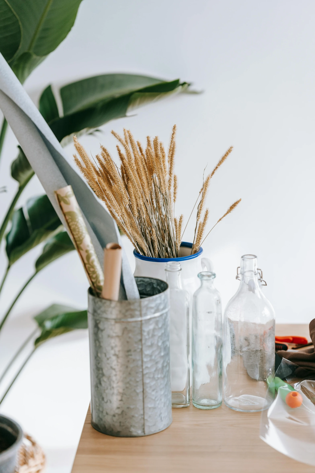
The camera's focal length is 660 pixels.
Of the white enamel pitcher and pixel x=22, y=4, nearest the camera position is the white enamel pitcher.
Seen from the camera, the dried wheat bunch at x=145, y=193 lies at a depth of 115.1 cm.
The clear glass bottle at x=248, y=342 is at a depth of 109.9 cm.
Depth comparison of the orange handled tool and the floral patterned paper roll: the farther is the orange handled tool.
From the camera's viewpoint, the closer of pixel x=49, y=4 and pixel x=272, y=405 is pixel x=272, y=405.
From where the picture was taken, the galvanized metal cylinder vase is about 100.0 cm away.
Along the camera's viewing axis, pixel x=231, y=330 is 110.4 cm out.
